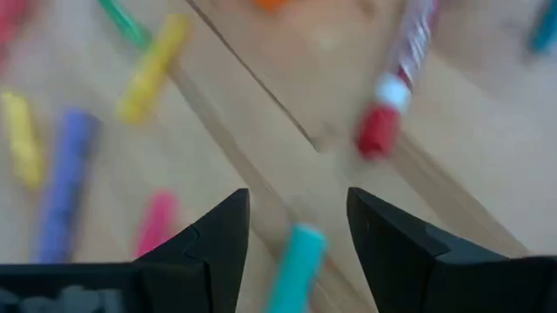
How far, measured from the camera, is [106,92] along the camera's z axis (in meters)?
0.207

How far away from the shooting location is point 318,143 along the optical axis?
16.9 centimetres

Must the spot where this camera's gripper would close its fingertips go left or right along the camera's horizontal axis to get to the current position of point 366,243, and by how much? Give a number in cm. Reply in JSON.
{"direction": "right", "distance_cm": 1.8}

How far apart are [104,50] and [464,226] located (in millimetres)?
266

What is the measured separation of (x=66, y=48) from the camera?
0.224 meters

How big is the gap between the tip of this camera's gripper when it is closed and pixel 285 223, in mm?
58

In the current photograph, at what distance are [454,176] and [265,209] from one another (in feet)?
0.345

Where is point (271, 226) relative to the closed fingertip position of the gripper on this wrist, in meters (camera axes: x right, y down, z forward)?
(-0.014, 0.023, 0.055)

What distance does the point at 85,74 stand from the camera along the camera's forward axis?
0.214m

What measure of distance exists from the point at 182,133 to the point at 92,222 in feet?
0.279

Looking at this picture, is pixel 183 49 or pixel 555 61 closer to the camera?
pixel 555 61

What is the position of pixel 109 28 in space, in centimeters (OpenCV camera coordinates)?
(-13.1, -9.8, 21.9)

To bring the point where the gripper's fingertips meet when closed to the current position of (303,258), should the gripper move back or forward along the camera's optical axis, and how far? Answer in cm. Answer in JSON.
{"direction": "forward", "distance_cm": 3.4}

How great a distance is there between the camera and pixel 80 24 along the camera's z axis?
0.226 metres

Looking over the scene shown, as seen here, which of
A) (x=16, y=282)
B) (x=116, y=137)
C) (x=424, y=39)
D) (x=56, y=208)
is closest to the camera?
(x=16, y=282)

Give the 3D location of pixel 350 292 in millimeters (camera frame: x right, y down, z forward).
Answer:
(39, 73, 149)

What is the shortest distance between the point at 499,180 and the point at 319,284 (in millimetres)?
109

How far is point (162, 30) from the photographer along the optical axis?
21.0 centimetres

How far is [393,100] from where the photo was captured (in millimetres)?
147

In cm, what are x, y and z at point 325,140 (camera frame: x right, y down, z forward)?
(2.9, -0.8, 16.8)

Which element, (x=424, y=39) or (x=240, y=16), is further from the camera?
(x=240, y=16)

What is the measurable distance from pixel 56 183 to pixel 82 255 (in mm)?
50

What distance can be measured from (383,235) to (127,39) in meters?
0.222

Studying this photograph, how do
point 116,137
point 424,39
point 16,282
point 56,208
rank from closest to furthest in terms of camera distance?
point 16,282 < point 424,39 < point 56,208 < point 116,137

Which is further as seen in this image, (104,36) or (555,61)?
(104,36)

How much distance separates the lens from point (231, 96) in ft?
0.614

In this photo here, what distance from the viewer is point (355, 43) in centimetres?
17.3
